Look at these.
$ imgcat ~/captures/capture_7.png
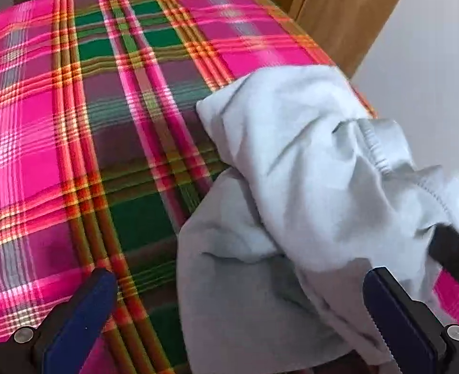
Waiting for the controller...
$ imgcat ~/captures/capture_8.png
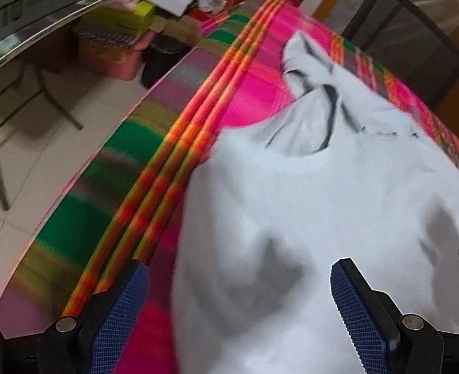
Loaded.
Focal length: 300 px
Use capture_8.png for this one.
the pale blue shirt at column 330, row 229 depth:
23.0 cm.
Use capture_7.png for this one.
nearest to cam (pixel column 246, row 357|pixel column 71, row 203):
Pixel column 246, row 357.
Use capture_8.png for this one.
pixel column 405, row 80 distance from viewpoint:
78.8 cm.
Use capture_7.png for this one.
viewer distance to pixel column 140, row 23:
30.6 cm.
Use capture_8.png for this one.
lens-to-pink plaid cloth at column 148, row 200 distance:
18.2 cm.
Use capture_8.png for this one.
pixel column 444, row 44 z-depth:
66.1 cm.
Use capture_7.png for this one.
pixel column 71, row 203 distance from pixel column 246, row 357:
15.4 cm.
